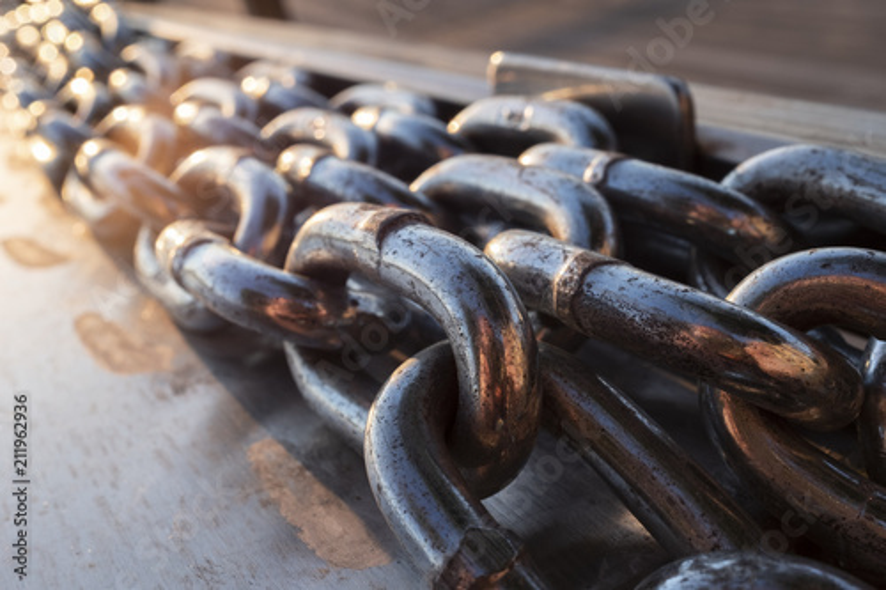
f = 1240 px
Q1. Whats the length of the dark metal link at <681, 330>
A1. around 9.0 cm

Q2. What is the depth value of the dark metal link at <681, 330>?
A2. around 27.5 cm

